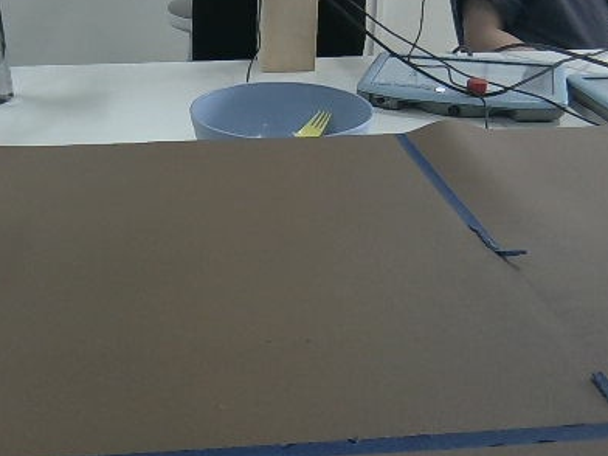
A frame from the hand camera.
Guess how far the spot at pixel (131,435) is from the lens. 331 mm.
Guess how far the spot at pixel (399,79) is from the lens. 1108 mm.
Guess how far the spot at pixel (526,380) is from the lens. 382 mm.
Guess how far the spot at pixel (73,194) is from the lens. 557 mm.
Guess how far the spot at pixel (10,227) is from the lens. 506 mm.
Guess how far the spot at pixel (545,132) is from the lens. 713 mm.
